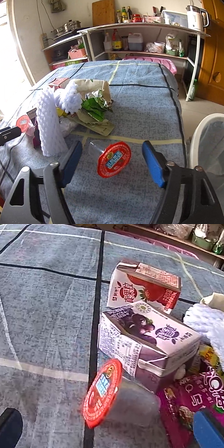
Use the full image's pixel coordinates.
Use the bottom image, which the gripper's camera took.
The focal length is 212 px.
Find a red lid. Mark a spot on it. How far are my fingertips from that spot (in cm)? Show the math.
Where the fingertips would meet: at (108, 404), depth ~ 13.1 cm
Red lid: at (103, 394), depth ~ 12.3 cm
Forward = object depth - fingertip depth = 12.3 - 13.1 = -0.8 cm
Right of the fingertips ~ -0.3 cm
Down from the fingertips ~ -0.8 cm
Straight-line distance = sqrt(forward**2 + right**2 + down**2) = sqrt((-0.8)**2 + (-0.3)**2 + (-0.8)**2) = 1.2 cm
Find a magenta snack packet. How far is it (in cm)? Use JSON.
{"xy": [194, 404], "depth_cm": 14.1}
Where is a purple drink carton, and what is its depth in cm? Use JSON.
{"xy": [145, 335], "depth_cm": 14.9}
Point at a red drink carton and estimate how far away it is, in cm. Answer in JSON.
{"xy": [145, 289], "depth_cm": 20.7}
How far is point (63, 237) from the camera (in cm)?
35.1
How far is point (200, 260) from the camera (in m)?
0.43
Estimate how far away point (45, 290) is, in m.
0.23
